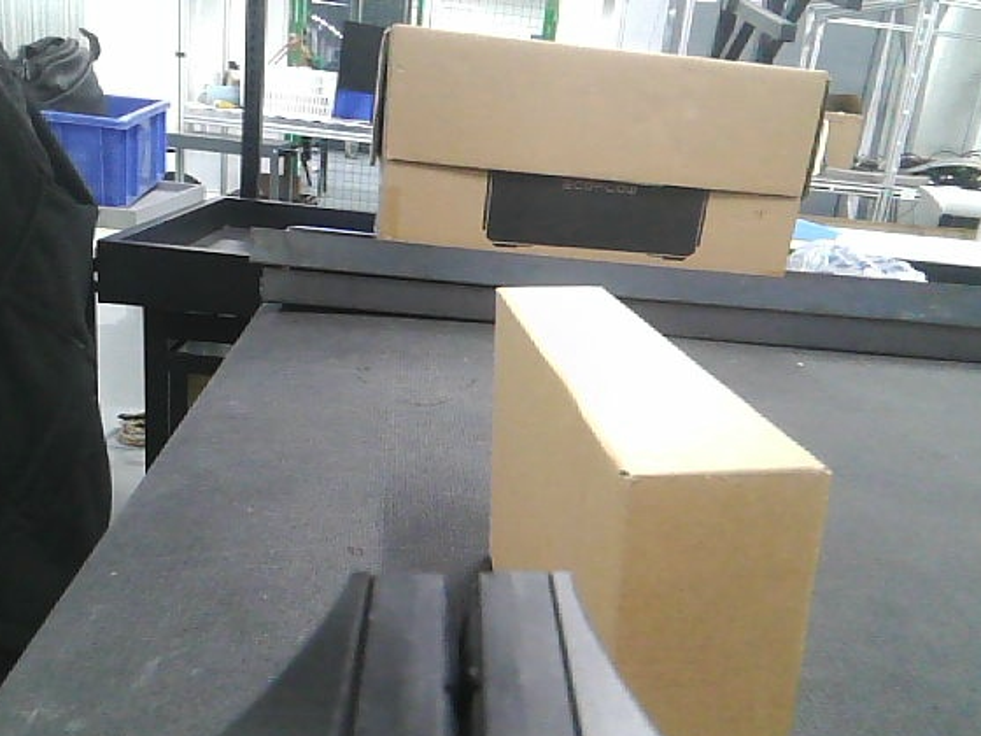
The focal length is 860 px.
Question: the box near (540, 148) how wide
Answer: 21.0 cm

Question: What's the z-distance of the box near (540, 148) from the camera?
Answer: 90.6 cm

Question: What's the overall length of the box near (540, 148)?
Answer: 46.8 cm

